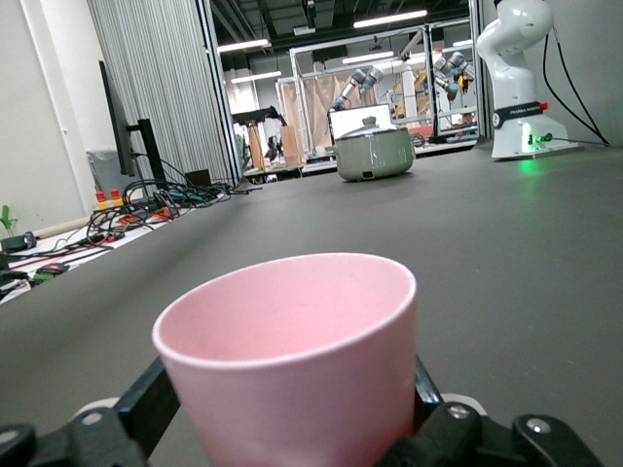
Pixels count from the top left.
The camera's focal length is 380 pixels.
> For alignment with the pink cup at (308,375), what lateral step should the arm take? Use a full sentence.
Lining my fingers up with the pink cup at (308,375) takes a sideways move of 0.009m right.
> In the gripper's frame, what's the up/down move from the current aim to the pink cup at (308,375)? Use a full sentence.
The up/down offset of the pink cup at (308,375) from the tool axis, in the gripper's frame, is 0.035m up.
